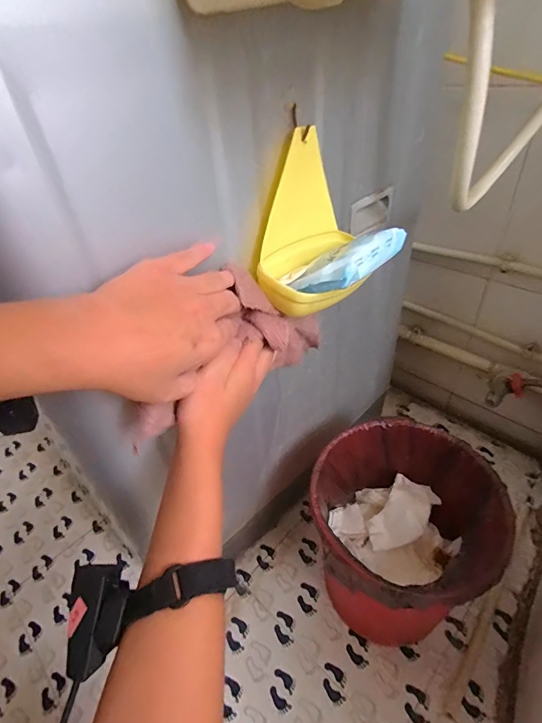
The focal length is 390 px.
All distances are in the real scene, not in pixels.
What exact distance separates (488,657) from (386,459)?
30.9 centimetres

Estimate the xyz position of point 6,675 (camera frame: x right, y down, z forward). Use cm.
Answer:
(-40.4, 48.0, 59.7)

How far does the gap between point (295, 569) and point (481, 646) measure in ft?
0.97

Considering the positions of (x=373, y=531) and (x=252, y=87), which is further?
(x=373, y=531)

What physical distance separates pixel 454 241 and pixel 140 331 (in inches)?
24.66

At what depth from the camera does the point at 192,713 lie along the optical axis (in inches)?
9.73

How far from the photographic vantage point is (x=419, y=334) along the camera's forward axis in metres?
0.85

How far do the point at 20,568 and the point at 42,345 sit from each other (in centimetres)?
71.5

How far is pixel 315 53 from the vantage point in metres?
0.33

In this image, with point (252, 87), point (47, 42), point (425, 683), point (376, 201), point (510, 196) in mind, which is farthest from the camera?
point (510, 196)

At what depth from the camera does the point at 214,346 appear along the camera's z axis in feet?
0.97

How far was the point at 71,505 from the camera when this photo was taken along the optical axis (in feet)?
2.66

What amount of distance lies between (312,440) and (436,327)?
1.280 ft

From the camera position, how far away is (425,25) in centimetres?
41.7

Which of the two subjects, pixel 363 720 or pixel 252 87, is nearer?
pixel 252 87

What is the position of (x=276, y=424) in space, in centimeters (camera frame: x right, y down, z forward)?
(0.7, 8.9, 55.8)

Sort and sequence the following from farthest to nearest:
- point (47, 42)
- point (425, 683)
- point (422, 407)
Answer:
1. point (422, 407)
2. point (425, 683)
3. point (47, 42)

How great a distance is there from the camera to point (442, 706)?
20.88 inches

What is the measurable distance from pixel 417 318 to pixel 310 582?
0.56 meters

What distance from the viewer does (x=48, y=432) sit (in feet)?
3.17

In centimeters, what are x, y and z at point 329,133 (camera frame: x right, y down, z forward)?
(5.9, -22.8, 38.9)

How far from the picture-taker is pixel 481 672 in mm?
554

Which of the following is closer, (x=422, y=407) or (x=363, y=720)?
(x=363, y=720)
